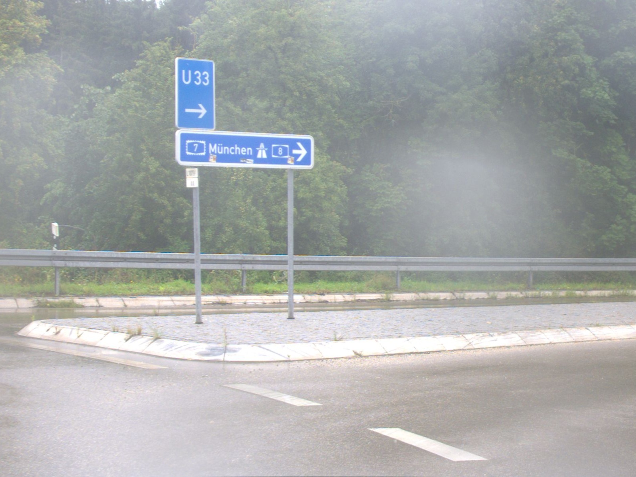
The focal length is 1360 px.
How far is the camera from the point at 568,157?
36.7 m

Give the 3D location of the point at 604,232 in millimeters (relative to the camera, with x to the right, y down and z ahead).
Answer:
(7651, -163, 36418)

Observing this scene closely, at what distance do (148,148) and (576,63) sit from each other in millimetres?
20937

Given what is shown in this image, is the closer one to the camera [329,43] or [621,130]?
[329,43]

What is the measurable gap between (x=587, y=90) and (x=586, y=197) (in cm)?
293

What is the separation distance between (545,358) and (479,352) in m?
0.81

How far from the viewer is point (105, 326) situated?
1750cm

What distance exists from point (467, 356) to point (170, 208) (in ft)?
14.4

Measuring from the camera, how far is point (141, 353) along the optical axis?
17448 mm

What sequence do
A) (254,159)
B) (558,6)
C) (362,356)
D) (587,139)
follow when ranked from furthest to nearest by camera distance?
(587,139) > (558,6) > (254,159) > (362,356)

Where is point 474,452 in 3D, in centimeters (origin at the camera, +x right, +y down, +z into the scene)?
(109, 149, 956)

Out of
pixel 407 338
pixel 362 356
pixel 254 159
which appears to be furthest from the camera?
pixel 254 159

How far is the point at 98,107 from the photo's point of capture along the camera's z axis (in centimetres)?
1747

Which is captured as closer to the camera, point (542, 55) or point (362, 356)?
point (362, 356)

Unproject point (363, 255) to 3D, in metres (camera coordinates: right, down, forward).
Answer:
(0.61, 0.23, 18.34)

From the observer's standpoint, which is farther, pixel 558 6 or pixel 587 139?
pixel 587 139

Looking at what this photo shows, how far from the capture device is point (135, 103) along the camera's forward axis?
17.6 metres

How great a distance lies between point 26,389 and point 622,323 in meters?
11.2

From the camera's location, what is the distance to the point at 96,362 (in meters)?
17.5

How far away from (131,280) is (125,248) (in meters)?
0.42

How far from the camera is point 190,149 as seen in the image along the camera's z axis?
17.5 m

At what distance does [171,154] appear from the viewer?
58.0 ft

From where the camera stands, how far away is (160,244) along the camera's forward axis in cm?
1772
